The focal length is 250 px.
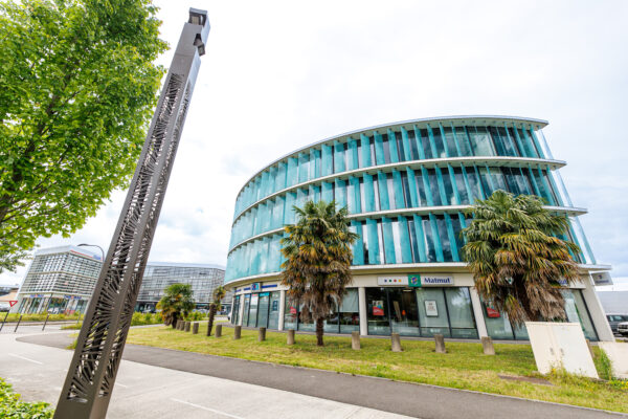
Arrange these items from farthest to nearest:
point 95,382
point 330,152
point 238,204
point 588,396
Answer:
1. point 238,204
2. point 330,152
3. point 588,396
4. point 95,382

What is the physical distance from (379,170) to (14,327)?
1757 inches

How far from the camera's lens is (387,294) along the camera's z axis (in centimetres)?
2103

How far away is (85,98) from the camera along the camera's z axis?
572cm

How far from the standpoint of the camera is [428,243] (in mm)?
20688

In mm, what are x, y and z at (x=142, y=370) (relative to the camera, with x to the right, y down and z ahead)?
(-7038, 6607, 10094)

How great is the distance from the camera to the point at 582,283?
63.9 ft

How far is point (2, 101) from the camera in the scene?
5.28 metres

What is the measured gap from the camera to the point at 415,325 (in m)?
19.8

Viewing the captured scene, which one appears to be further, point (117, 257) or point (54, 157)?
point (54, 157)

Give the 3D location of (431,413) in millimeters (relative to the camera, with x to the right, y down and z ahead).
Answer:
(3034, 5245, 6324)

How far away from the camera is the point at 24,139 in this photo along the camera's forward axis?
213 inches

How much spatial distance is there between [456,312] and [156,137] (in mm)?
22490

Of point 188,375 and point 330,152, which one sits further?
point 330,152

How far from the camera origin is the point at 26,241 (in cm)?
662

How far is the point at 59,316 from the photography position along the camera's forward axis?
40.8m

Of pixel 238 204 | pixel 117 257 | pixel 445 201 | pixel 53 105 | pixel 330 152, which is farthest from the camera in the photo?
pixel 238 204

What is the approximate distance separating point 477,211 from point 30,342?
100ft

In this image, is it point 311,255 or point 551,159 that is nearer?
point 311,255

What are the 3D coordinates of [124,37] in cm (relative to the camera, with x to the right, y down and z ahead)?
(-551, -499, 712)

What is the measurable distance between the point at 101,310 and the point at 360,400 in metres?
7.01

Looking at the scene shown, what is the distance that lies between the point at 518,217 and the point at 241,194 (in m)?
34.6

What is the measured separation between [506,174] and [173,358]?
2840 cm
